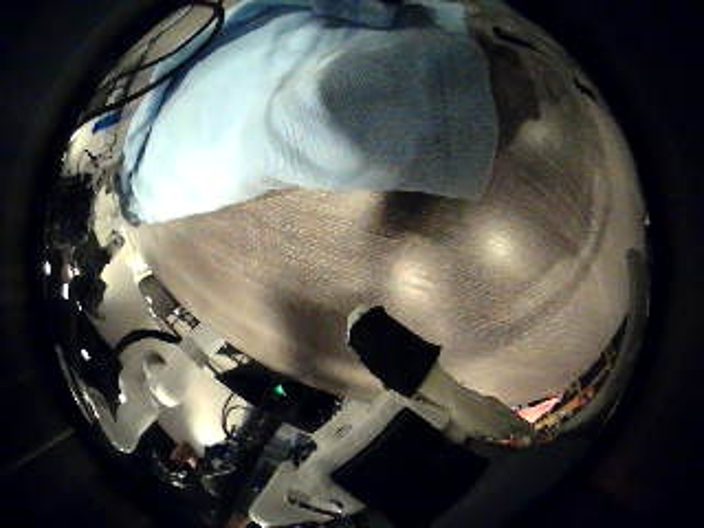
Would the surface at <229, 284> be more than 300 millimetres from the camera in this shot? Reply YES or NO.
NO
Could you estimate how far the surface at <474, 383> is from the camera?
roughly 126 millimetres
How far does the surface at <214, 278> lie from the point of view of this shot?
roughly 155 millimetres
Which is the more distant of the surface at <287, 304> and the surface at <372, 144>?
the surface at <287, 304>
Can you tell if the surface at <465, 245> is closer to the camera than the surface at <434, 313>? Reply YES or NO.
YES
